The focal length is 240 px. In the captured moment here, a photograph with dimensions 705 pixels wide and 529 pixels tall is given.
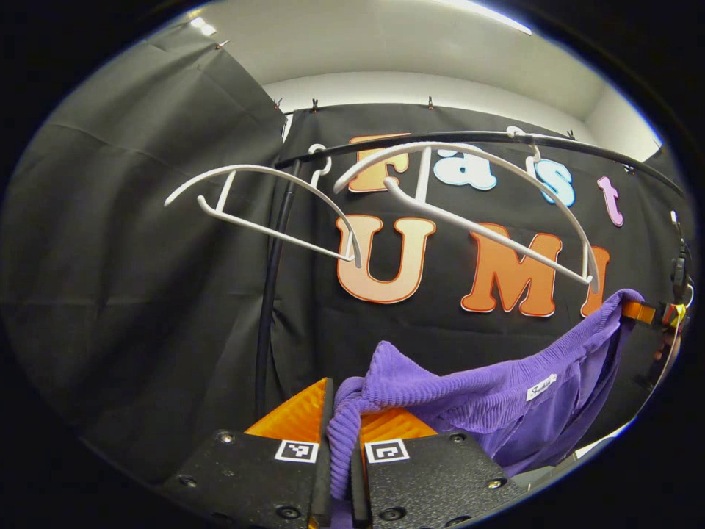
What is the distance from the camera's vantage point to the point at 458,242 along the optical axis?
2.284 feet

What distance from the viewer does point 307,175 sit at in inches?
35.18

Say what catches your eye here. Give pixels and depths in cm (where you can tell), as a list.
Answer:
- purple ribbed knit garment (499, 397)
- black rail (462, 137): 26.0 cm

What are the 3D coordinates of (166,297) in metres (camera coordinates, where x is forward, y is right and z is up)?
(0.448, -0.466, -0.093)

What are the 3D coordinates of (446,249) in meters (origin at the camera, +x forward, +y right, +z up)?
(0.705, 0.301, 0.055)

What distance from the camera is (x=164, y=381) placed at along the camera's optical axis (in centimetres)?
39.7

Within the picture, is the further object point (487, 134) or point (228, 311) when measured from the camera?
point (228, 311)

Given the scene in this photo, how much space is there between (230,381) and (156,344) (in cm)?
33.0

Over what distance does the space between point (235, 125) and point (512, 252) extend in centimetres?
108.2

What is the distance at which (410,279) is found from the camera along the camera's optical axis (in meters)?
0.73

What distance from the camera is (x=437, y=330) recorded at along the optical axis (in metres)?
0.69

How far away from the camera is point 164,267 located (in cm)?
44.6

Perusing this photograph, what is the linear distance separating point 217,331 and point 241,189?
55.2 centimetres

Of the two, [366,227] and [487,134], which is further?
[366,227]

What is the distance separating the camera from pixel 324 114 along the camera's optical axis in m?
0.92

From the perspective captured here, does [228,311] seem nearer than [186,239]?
No

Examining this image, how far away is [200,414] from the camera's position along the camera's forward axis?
475 mm

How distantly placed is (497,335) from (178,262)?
96.6cm
